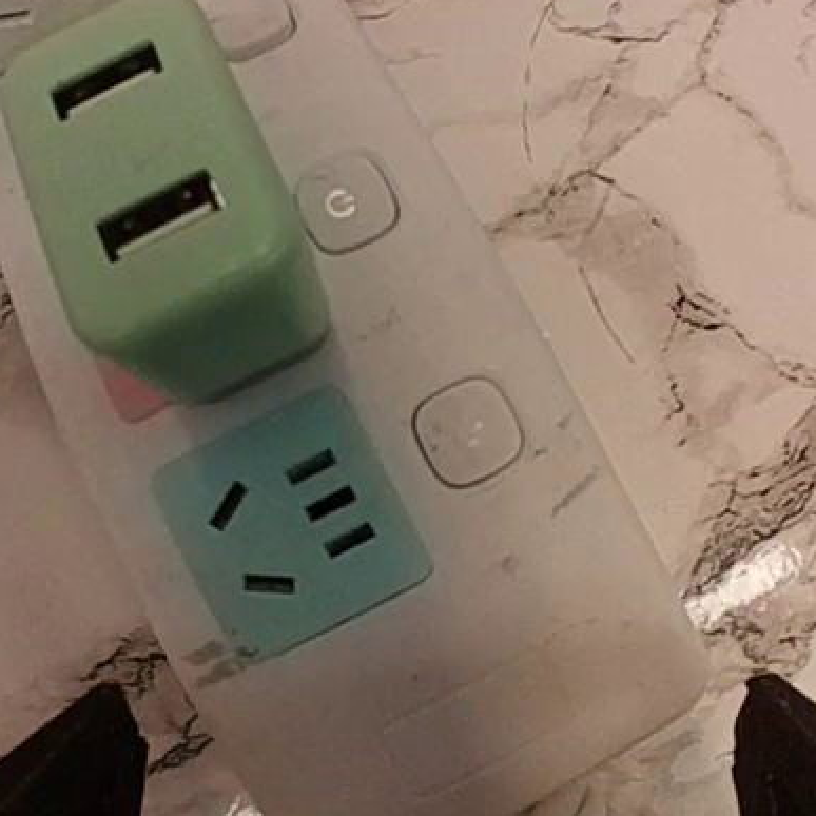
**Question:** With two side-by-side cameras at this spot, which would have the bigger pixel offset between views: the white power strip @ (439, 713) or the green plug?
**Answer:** the green plug

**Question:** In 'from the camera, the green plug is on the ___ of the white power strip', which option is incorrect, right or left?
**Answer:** right

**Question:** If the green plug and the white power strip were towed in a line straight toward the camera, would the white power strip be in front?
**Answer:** no

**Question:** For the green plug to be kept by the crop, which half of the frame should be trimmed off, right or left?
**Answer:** right

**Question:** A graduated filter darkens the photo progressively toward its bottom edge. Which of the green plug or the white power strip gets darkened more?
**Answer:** the white power strip

